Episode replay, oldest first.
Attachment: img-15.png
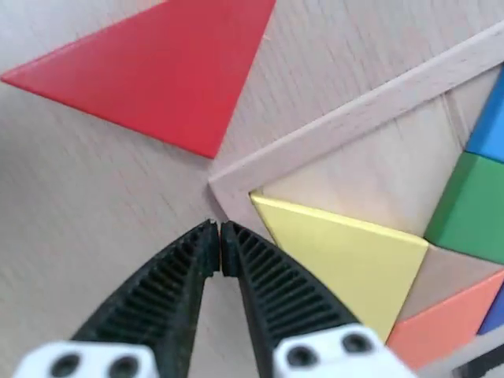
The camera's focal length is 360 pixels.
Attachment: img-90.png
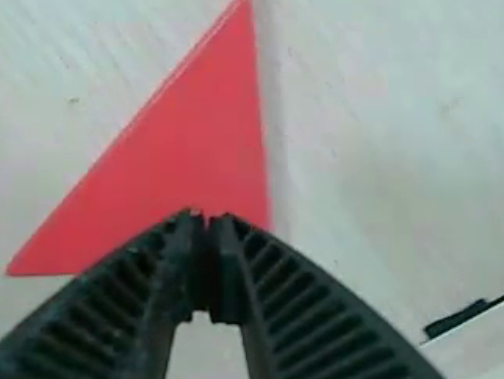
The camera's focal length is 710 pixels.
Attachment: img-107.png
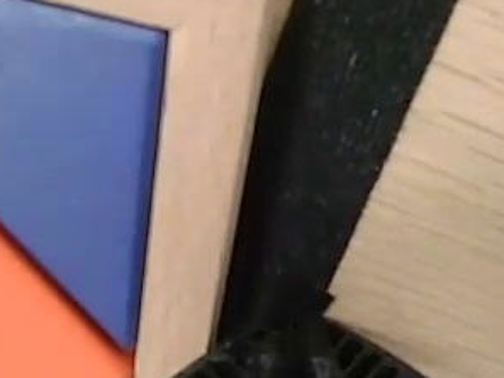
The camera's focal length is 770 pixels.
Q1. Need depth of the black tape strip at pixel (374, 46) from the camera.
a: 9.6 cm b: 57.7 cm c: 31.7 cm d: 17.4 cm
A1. a

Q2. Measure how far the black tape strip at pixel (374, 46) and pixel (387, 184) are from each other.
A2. 1.9 cm

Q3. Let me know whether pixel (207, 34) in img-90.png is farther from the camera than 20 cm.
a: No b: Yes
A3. a

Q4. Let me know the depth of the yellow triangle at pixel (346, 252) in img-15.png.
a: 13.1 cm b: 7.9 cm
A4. a

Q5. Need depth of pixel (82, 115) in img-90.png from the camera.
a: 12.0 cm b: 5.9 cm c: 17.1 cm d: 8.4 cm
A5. c

